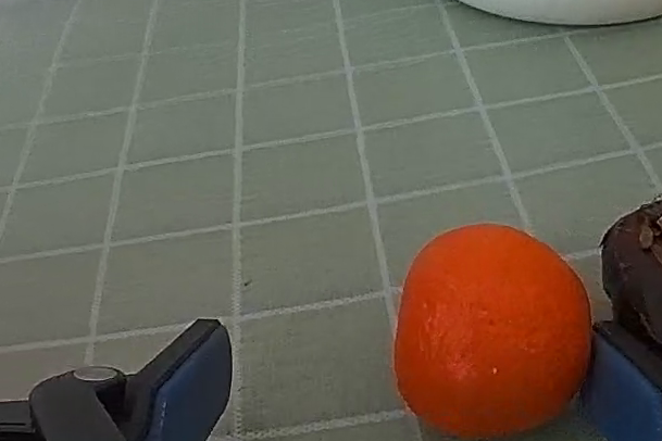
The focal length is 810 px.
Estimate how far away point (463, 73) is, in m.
0.26
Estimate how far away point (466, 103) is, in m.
0.25
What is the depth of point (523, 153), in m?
0.22
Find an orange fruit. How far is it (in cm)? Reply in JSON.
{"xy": [494, 329], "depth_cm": 13.3}
